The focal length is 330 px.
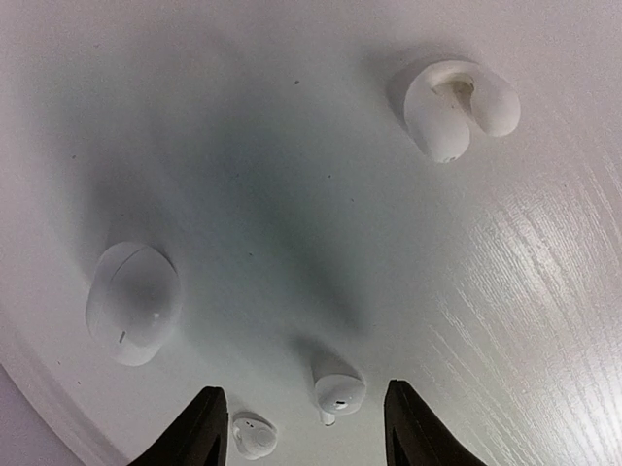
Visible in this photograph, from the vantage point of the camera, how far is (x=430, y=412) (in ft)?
0.244

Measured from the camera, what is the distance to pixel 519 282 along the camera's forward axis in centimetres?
8.2

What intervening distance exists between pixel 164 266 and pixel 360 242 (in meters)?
0.070

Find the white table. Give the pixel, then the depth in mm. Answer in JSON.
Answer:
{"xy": [293, 175], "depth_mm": 94}

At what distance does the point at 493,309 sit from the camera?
0.087 meters

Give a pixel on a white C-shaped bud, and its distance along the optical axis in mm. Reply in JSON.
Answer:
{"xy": [459, 109], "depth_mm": 67}

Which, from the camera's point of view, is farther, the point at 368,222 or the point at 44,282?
the point at 44,282

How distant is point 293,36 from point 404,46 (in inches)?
1.17

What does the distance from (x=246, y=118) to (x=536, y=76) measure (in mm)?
81

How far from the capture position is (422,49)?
71 mm

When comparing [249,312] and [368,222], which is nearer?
[368,222]

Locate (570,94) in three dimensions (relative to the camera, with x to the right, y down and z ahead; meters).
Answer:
(0.068, -0.035, 0.061)

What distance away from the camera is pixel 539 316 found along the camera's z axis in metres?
0.082

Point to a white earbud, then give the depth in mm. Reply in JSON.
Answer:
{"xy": [339, 391], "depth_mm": 113}

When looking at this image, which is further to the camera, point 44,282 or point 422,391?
point 44,282

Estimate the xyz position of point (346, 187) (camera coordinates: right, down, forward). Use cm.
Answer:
(1.1, -1.2, 9.0)

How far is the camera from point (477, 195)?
0.258ft

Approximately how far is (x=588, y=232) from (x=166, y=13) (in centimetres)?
14.6

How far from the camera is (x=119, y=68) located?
3.97 inches

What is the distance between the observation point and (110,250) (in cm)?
11.3
